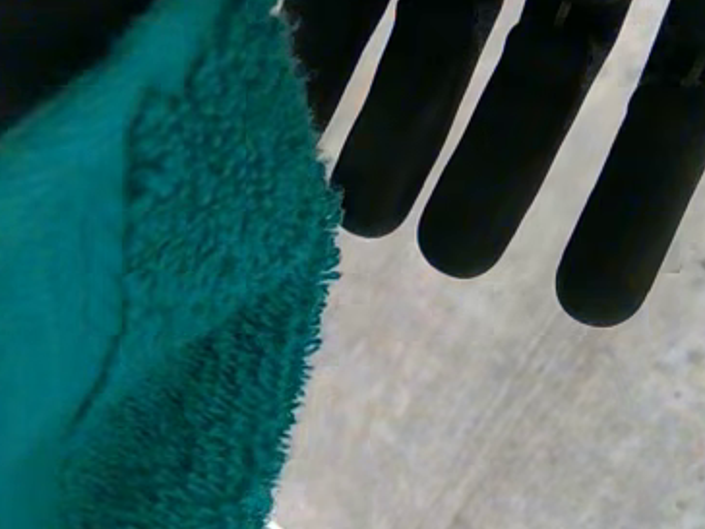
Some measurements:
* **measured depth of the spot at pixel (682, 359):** 0.632 m
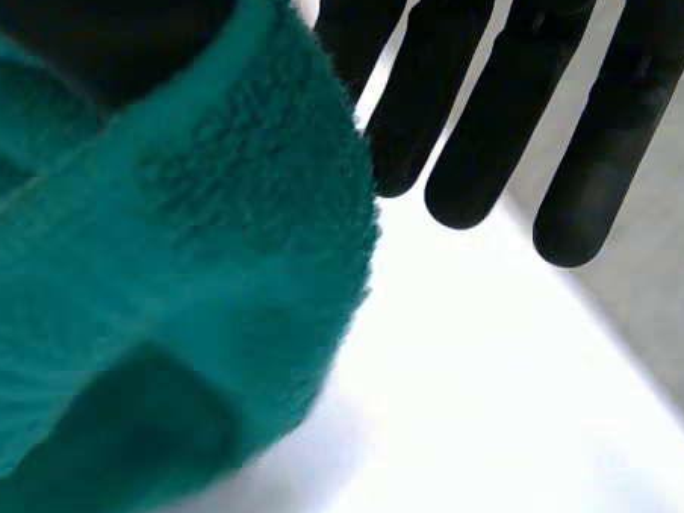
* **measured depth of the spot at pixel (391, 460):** 0.355 m
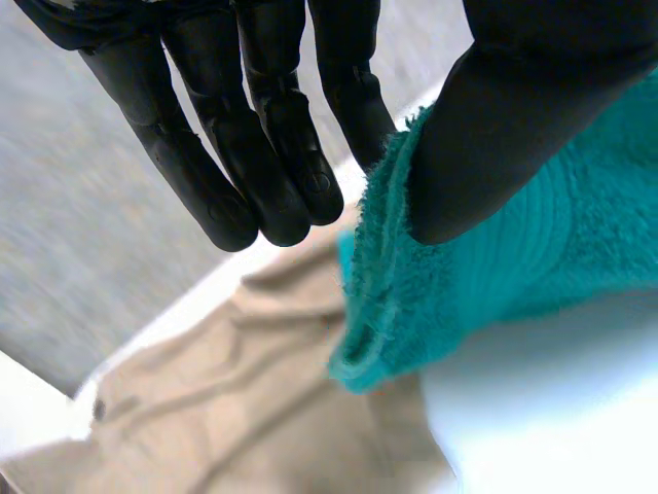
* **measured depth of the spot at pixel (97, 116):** 0.537 m
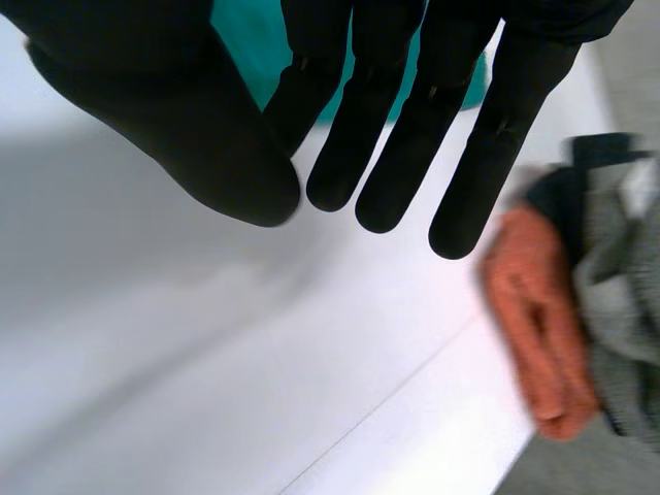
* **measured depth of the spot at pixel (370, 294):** 0.253 m
